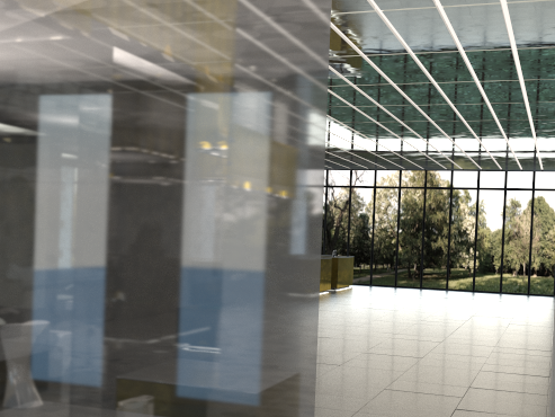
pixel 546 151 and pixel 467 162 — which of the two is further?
pixel 467 162

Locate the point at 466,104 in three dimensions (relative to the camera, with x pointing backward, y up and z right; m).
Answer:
(-25.71, 2.57, 4.61)

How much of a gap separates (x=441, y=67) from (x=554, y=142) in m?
16.0

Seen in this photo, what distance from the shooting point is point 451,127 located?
31.1 meters

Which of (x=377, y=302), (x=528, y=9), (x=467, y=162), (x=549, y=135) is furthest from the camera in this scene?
(x=467, y=162)

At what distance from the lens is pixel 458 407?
49.2 feet

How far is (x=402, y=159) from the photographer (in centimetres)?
4379

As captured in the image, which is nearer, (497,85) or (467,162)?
(497,85)

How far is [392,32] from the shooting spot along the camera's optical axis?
1687 cm

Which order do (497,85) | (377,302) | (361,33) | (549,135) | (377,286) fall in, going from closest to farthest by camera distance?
(361,33)
(497,85)
(549,135)
(377,302)
(377,286)

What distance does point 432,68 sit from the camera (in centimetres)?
2037

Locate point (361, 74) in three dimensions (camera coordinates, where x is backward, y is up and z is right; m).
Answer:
(-21.26, 2.80, 1.72)

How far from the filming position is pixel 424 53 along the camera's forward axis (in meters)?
18.8

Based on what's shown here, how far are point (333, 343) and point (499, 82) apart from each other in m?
6.74

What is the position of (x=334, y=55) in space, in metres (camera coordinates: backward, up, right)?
(-19.04, 2.88, 1.04)

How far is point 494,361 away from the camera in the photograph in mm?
21187

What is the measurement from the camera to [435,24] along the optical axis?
1625 centimetres

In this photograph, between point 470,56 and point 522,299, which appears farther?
point 522,299

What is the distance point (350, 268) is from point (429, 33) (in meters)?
31.6

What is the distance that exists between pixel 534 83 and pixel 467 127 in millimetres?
8732

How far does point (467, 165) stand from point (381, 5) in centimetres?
3207

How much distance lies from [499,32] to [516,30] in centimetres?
25

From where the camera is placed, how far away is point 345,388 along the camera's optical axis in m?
16.1
